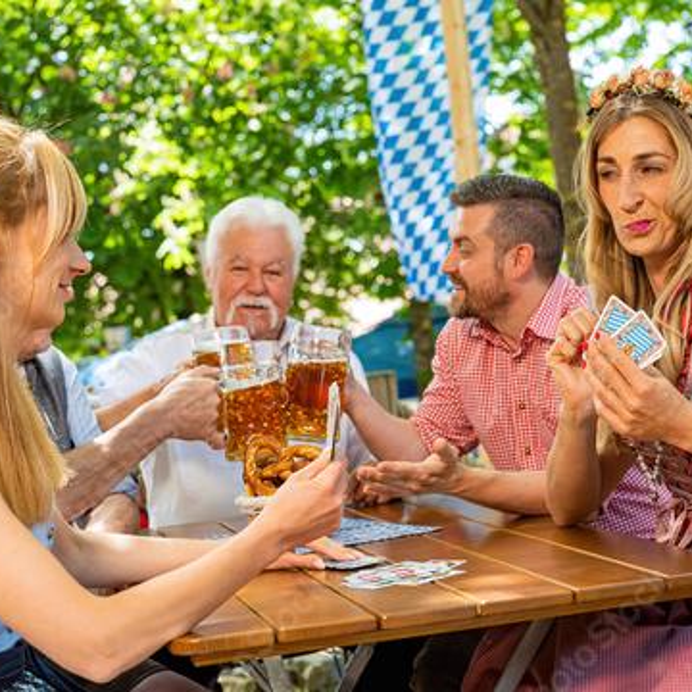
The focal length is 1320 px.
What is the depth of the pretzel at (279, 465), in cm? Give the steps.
Edges: (244, 452), (321, 452)
Physical span ~ 15.0 cm
Span in the image = 321 - 244 = 77 px
Depth = focal length * physical span / span in the image = 1320 * 15.0 / 77 = 257.1 cm
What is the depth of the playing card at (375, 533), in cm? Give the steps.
Edges: (335, 531), (436, 531)
Physical span ~ 19.8 cm
Span in the image = 436 - 335 = 101 px
Depth = focal length * physical span / span in the image = 1320 * 19.8 / 101 = 258.8 cm
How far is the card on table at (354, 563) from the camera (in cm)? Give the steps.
Edges: (321, 569), (385, 559)
Physical span ~ 10.6 cm
Span in the image = sqrt((385 - 321)**2 + (569 - 559)**2) = 65 px
Depth = focal length * physical span / span in the image = 1320 * 10.6 / 65 = 215.3 cm
